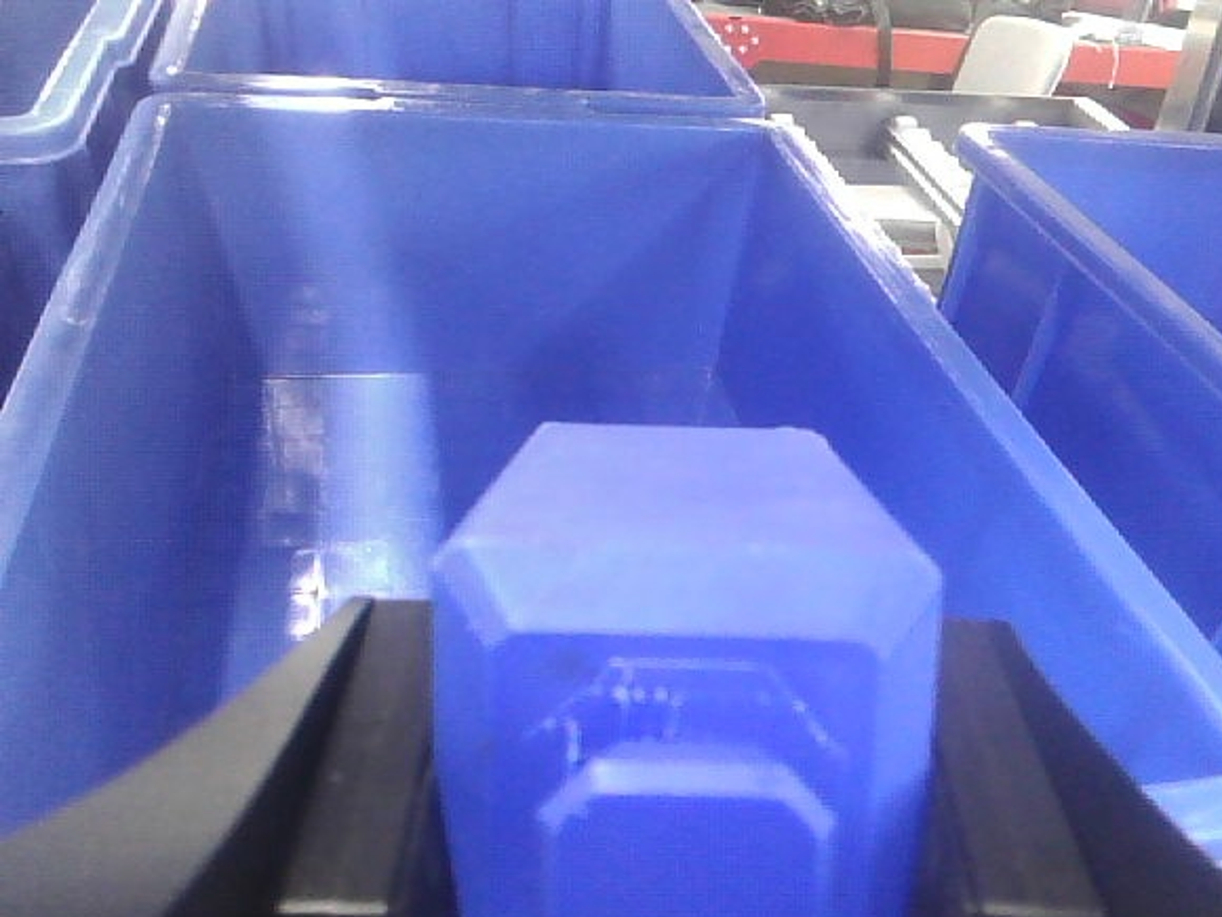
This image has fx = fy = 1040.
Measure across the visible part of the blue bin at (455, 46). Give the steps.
True size ≈ 34.8 cm
Opposite edges: (167, 33), (731, 59)
Size in pixels = √((731 − 167)² + (59 − 33)²) = 565 px
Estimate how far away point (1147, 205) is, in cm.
72.1
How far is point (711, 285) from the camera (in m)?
0.654
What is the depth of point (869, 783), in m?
0.082
